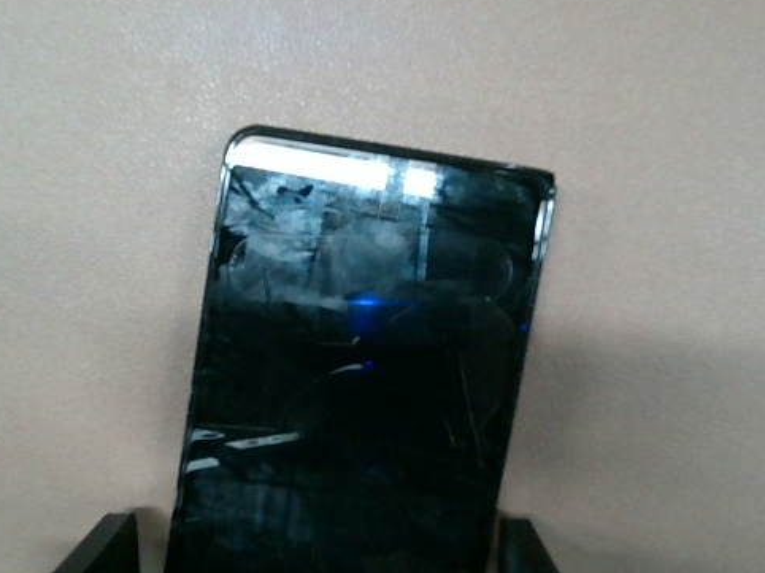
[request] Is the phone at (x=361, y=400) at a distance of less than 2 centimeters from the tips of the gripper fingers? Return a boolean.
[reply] False
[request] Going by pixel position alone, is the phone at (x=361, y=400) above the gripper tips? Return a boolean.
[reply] True
